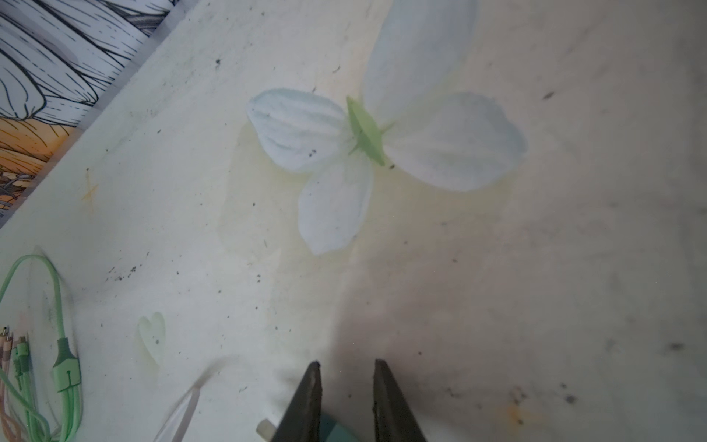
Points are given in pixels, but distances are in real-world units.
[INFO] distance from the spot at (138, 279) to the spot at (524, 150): 9 inches
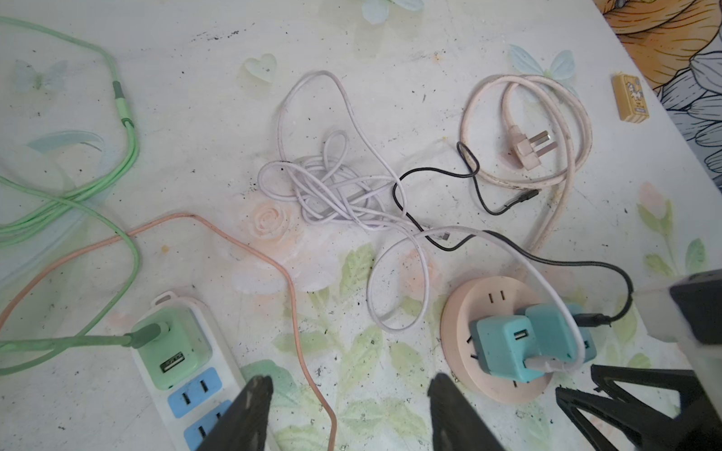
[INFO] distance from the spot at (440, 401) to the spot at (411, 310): 8 inches
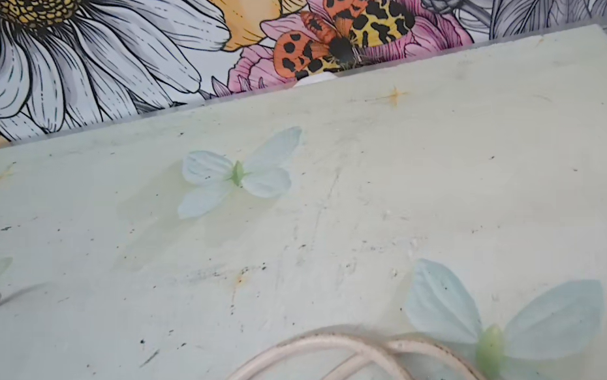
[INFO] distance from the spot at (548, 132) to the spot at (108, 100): 18 inches
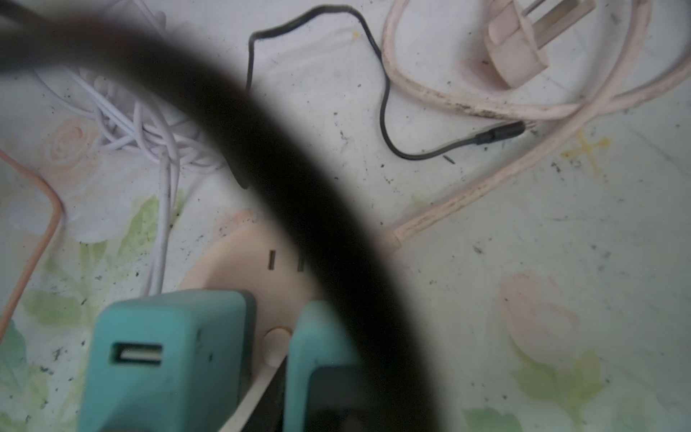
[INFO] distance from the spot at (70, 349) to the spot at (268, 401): 6 inches
